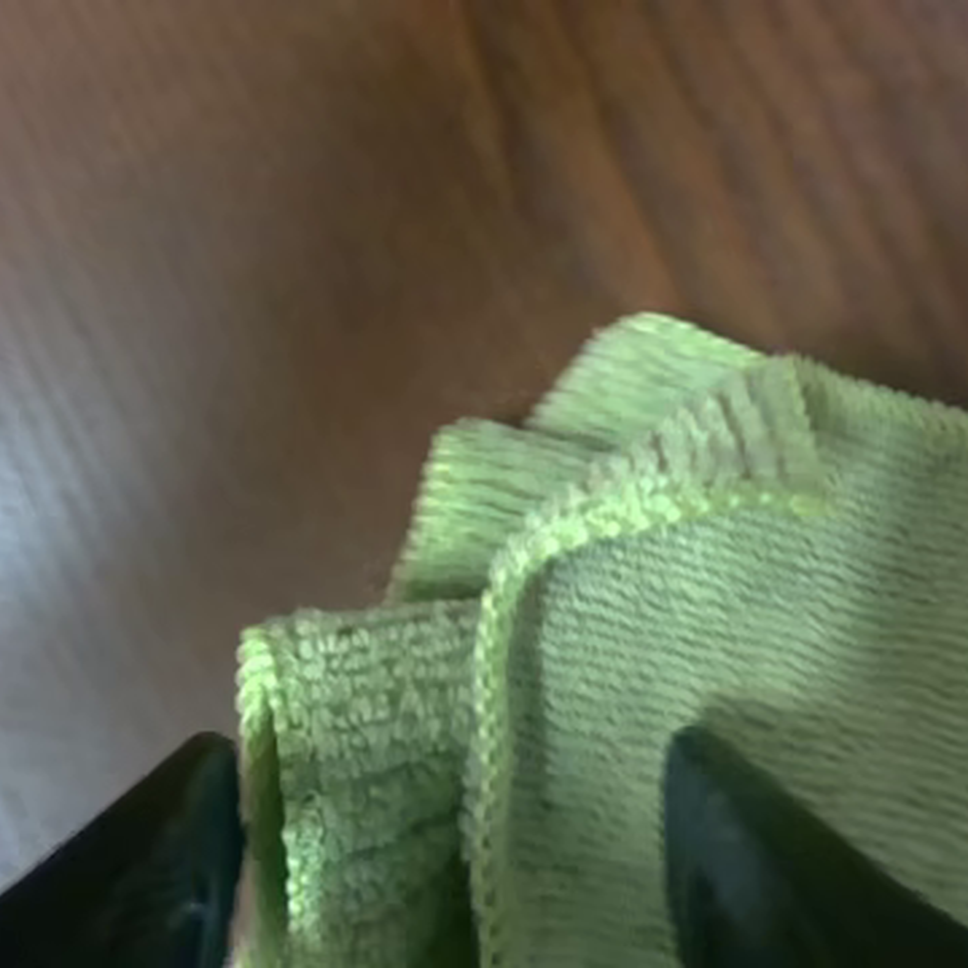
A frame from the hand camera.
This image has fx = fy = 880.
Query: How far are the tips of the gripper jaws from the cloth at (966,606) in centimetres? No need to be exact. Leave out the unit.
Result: 9
